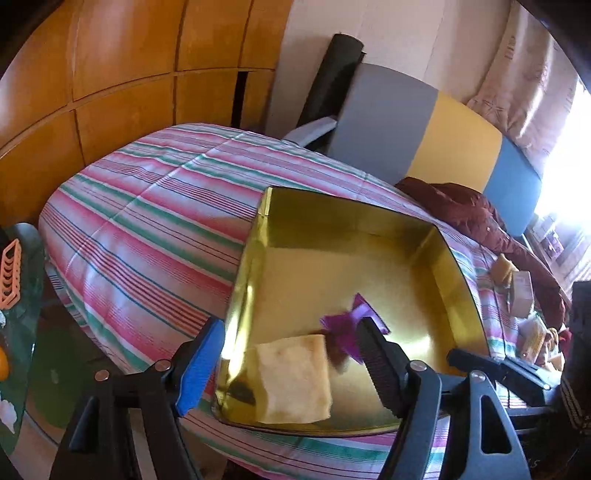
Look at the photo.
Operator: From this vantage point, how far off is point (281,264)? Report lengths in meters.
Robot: about 0.269 m
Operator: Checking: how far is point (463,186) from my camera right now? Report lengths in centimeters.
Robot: about 51.6 cm
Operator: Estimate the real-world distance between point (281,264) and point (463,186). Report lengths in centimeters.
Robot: about 63.1 cm
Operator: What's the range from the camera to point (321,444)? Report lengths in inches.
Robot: about 5.7 in
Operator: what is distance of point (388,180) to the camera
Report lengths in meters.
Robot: about 0.918 m
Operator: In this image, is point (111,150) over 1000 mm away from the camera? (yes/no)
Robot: no
